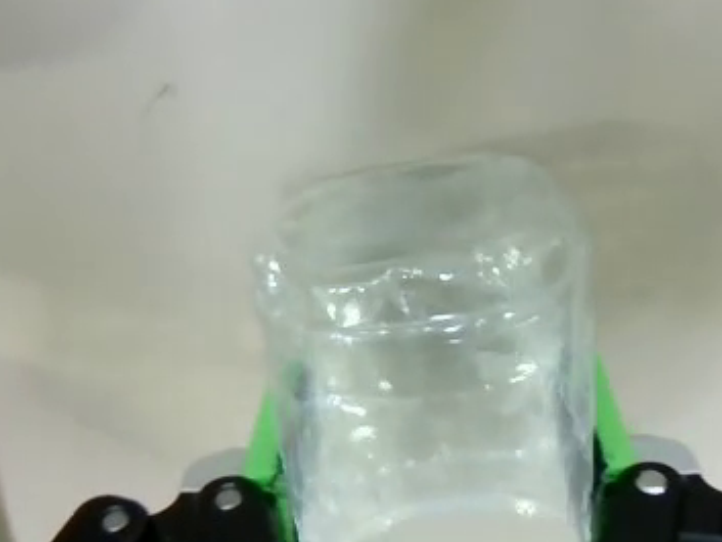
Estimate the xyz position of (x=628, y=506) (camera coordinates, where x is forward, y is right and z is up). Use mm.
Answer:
(96, 37, -33)

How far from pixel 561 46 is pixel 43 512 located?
0.194 m

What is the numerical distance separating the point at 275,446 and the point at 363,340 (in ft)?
0.101

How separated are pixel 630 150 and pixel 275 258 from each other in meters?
0.075

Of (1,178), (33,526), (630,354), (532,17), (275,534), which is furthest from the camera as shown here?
(33,526)

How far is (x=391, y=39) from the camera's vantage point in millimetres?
130

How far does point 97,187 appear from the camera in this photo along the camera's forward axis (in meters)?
0.147

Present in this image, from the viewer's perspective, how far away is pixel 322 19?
12.8cm

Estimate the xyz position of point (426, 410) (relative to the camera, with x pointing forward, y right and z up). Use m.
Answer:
(0.146, 0.013, -0.028)

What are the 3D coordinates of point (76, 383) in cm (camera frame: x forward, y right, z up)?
(17.8, -7.1, -2.9)

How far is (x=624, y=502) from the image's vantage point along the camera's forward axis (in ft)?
0.318

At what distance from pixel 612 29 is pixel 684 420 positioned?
10.7 cm

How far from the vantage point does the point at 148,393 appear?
0.178 m

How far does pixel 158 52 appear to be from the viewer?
0.131 meters

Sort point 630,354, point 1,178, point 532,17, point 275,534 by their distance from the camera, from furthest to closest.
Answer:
point 630,354 > point 1,178 > point 532,17 > point 275,534

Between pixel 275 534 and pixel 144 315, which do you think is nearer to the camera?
pixel 275 534

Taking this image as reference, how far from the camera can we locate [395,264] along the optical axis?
0.142m

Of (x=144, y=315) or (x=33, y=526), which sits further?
(x=33, y=526)

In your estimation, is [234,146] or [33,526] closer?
[234,146]

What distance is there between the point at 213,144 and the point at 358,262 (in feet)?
0.119

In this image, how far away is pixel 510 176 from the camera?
0.142 m

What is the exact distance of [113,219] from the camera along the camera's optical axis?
15.1cm

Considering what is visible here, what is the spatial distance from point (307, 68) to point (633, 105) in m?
0.063
